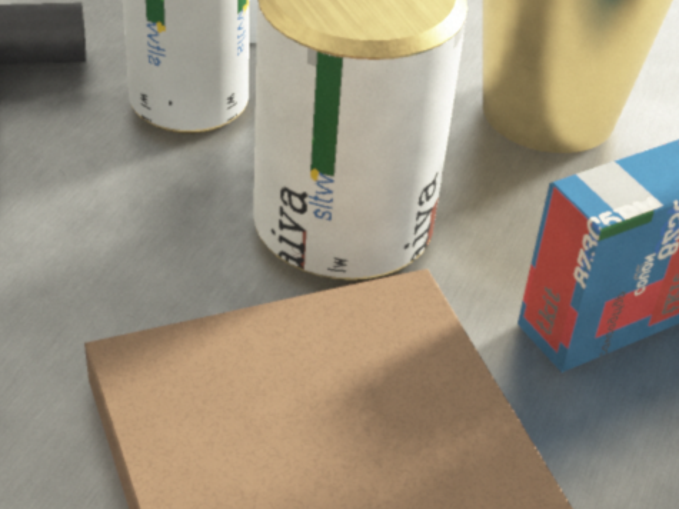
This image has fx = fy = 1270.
[request] whether the spot at (233, 3) is farther from the viewer than the spot at (382, 142)
[reply] yes
[request] Q: distance between the spot at (382, 142) and the can at pixel (353, 106)? Give it in centimetres. Digits only.
[reply] 1.9
[request] Depth reading at the box at pixel (658, 238)? Give it in centimetres. Digits only.
[reply] 44.3
[request] I want to know how far the can at pixel (353, 106) is from the camera. Give it in centimetres. Digits only.
[reply] 43.9
[request] depth of the spot at (425, 255)
Give it in centimetres. Digits only.
[reply] 51.3
[request] Range to the spot at (370, 473)? Give it in centimetres. Digits only.
[reply] 40.2
[request] Which of these two is further from the camera: the spot at (629, 53), the spot at (549, 239)?
[reply] spot at (629, 53)
[request] What's the distance between the box at pixel (658, 238) and the spot at (412, 320)? Give it in centimetres. Digits only.
[reply] 9.1
